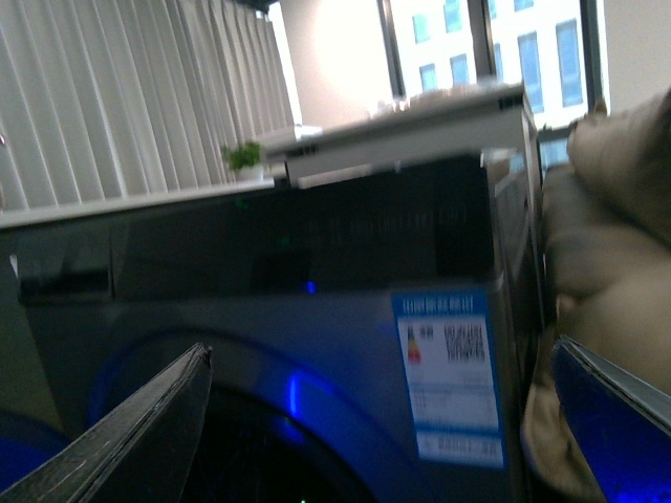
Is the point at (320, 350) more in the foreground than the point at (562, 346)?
no
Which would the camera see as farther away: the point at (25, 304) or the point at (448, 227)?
the point at (25, 304)
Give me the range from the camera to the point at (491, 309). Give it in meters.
0.267 metres
